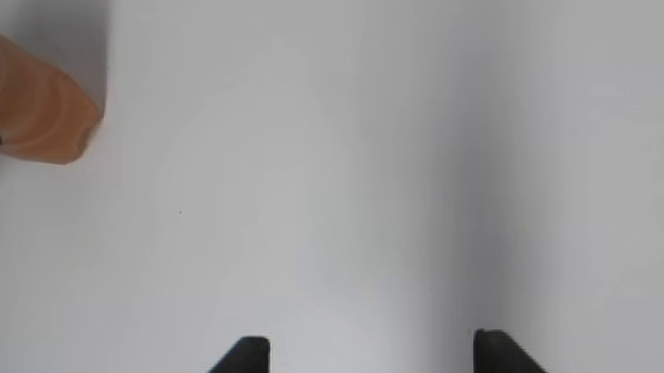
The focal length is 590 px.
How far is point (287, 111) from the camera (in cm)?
38.1
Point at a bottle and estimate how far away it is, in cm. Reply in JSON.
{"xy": [38, 104], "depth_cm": 32.0}
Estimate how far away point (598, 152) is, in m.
0.378
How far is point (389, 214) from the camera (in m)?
0.380
